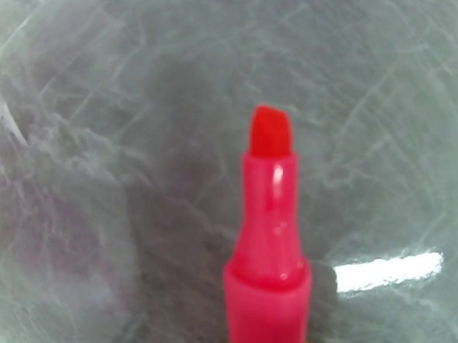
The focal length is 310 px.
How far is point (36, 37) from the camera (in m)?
0.070
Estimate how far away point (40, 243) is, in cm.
8.3
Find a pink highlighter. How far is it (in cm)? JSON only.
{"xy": [268, 275], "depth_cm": 4.7}
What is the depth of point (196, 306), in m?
0.090
